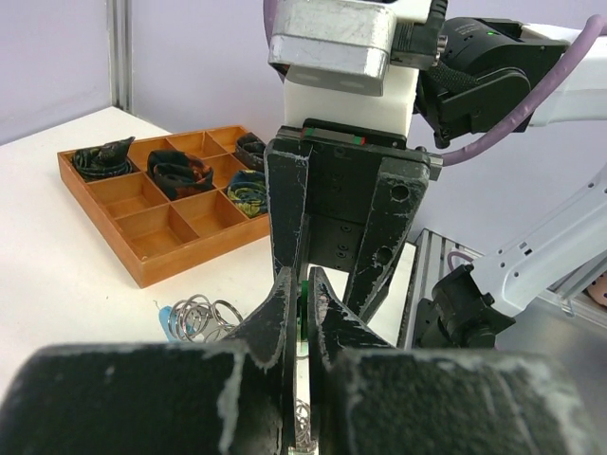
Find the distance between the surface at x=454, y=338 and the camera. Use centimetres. In this image, the depth of the surface at x=454, y=338 is roughly 43.4 cm.
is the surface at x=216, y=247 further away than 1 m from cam No.
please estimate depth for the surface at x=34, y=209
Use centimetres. The camera sees the surface at x=34, y=209 at a depth of 52.1 cm.
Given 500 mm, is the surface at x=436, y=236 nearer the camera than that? No.
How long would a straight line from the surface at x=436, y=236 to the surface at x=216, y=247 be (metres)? A string stretched from the surface at x=436, y=236 to the surface at x=216, y=247 would measure 0.460 m.
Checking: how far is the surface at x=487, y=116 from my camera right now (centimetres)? The surface at x=487, y=116 appears at a camera distance of 22.0 cm.
